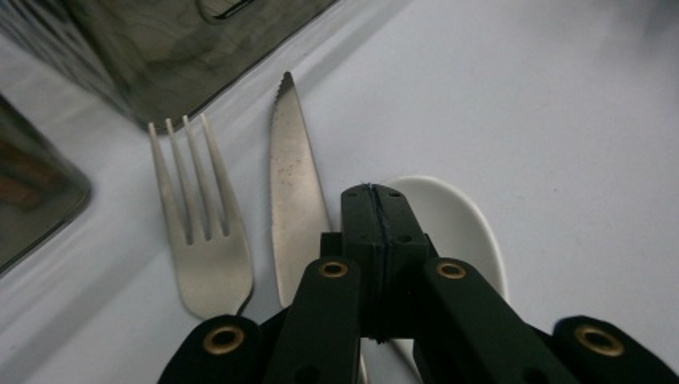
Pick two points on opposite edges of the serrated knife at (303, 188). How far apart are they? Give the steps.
True size ≈ 1.8 cm
Edge pixels: (271, 190), (321, 188)
Apparent size = √((321 − 271)² + (190 − 188)²) = 50 px
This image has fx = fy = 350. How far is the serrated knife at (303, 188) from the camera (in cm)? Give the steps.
Distance = focal length × true size / apparent size = 350 × 1.8 / 50 = 12.6 cm
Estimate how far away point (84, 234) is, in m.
0.116
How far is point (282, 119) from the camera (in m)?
0.140
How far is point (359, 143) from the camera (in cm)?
14.4
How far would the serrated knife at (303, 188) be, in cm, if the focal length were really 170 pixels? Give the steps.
Distance = focal length × true size / apparent size = 170 × 1.8 / 50 = 6.1 cm
